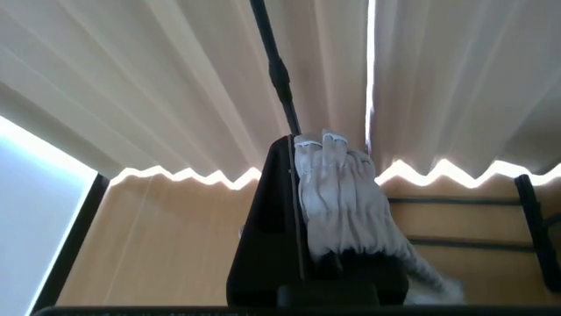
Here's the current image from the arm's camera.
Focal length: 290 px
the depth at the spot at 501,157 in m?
About 1.05 m
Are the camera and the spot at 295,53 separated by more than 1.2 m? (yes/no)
No
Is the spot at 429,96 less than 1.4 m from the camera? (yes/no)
Yes
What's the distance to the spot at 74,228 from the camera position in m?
About 1.43 m
